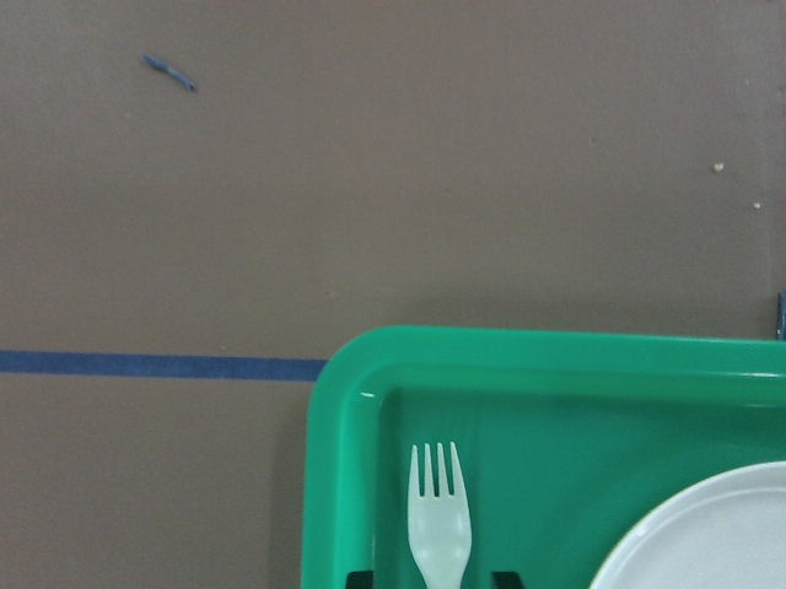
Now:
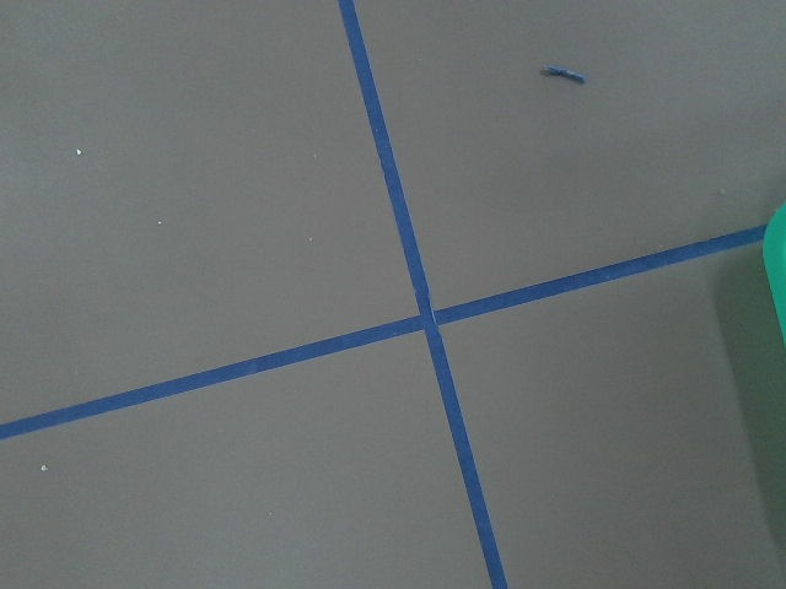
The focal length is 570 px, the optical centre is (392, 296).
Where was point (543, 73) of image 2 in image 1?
[141, 61]
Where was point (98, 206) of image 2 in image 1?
out of view
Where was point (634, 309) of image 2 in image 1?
[157, 429]
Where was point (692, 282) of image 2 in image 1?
[248, 415]
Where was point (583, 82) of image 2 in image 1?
[191, 90]
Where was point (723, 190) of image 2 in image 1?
[333, 294]
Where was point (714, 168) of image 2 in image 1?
[330, 259]
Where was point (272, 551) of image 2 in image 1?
out of view
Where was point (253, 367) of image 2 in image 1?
out of view
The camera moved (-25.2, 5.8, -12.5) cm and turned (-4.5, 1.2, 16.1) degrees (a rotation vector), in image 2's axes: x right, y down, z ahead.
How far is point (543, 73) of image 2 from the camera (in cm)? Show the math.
In image 1: (141, 61)
Lens distortion: small
Corrected for the turn = (141, 61) rotated by (4.5, -1.2, -16.1) degrees = (54, 90)
Parallax in x = 54 - 543 = -489 px
Pixels from centre = 54 - 392 = -338 px
Depth = (focal length * move right - pixels from centre * move ahead) / parallax = (570 * (-25.2) - (-338) * (-12.5)) / (-489) = (-14364 - 4225) / (-489) = -18589 / (-489) = 38.0 cm
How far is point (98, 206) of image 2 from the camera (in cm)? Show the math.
In image 1: out of view, so can't triangulate
Depth by eye ~ 39.8 cm
